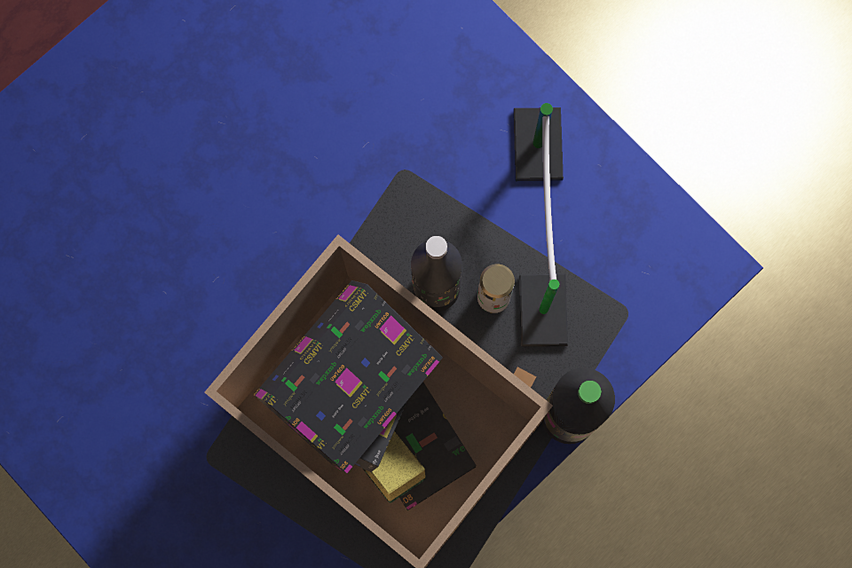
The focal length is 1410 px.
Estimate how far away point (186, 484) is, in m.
2.221
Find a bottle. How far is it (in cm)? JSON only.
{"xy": [579, 406], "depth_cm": 196.4}
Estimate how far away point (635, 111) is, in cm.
318.1
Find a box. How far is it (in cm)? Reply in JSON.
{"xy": [349, 375], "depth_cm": 199.5}
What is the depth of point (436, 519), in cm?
220.5
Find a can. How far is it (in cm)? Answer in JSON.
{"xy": [495, 287], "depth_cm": 214.4}
